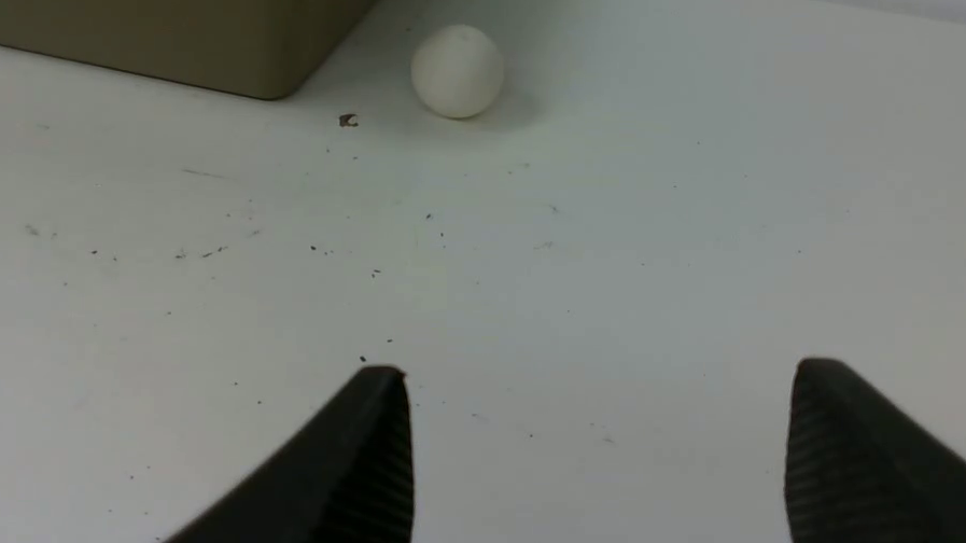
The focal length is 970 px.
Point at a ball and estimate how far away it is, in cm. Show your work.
Location: (457, 59)
Opposite edges: (425, 39), (490, 105)
Span in the image = sqrt((490 - 425)^2 + (105 - 39)^2) = 93 px
Actual span: about 3.9 cm
Depth = focal length * actual span / span in the image = 970 * 3.9 / 93 = 40.7 cm
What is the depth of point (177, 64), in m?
0.418
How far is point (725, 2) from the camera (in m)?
0.556
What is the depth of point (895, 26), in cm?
55.6
